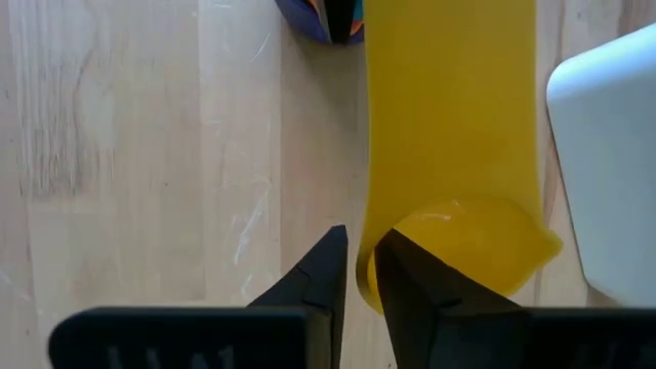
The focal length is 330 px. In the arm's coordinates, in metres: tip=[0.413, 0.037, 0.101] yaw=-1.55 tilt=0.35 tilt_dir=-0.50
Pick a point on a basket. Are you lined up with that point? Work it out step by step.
Basket: pixel (615, 154)
Spot straight below the gripper: (318, 210)
Offset right in the image ≈ 0.168 m
Offset up in the image ≈ 0.035 m
Image right, in the arm's axes = (cos(yaw), sin(yaw)) = (cos(-1.55), sin(-1.55)) = (0.021, -1.000)
Image up, in the arm's axes = (-sin(yaw), cos(yaw)) = (1.000, 0.021)
Move = offset right × image right + offset up × image up = 0.168 × (0.021, -1.000) + 0.035 × (1.000, 0.021) = (0.039, -0.167) m
New position = tip + move = (0.413, 0.037) + (0.039, -0.167) = (0.452, -0.130) m
Length of the move = √(0.039² + (-0.167)²) = 0.171 m
Lined up (within 0.02 m)? 0.171 ≥ 0.02, so no
